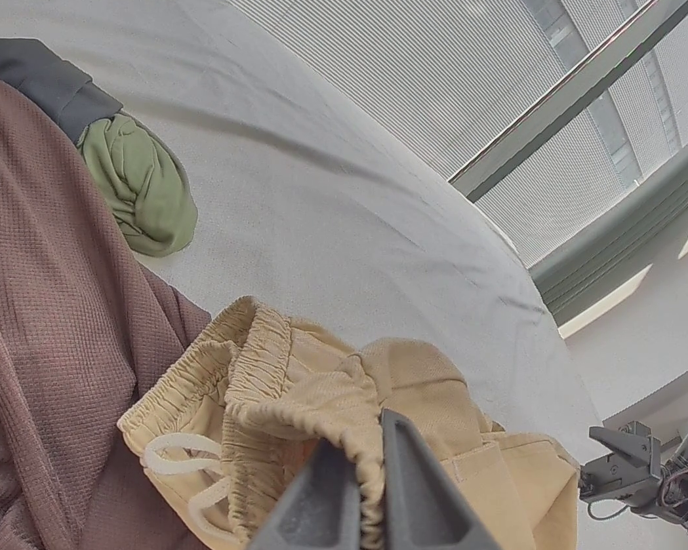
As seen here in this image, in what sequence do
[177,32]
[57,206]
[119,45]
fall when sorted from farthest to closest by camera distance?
1. [177,32]
2. [119,45]
3. [57,206]

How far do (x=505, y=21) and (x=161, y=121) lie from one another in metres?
1.30

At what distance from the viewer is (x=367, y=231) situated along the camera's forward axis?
53.2cm

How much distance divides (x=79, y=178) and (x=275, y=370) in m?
0.20

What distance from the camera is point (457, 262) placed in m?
0.76

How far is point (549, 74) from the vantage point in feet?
3.75

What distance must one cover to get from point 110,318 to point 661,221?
234.0cm

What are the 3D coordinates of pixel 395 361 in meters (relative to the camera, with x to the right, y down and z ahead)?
(0.016, 0.027, 0.105)

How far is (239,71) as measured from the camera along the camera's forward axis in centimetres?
55.1

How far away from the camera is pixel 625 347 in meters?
1.59

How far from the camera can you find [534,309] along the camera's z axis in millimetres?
1086

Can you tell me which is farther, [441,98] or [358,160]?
[441,98]

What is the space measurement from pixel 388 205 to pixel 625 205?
1620 millimetres

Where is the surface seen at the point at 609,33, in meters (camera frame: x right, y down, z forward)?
(1.141, -1.015, 0.980)

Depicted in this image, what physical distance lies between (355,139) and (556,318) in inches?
75.95

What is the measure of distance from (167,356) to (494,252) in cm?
115.7

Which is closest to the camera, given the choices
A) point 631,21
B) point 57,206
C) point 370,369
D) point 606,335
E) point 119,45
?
point 370,369

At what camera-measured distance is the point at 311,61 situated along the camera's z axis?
1.07 metres

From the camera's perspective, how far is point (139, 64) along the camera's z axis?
0.35 m

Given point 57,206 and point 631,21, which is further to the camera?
point 631,21

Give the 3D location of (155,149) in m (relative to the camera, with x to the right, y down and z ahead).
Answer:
(-0.166, -0.105, 0.263)

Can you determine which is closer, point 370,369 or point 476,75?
point 370,369

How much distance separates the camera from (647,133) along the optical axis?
122.4 centimetres
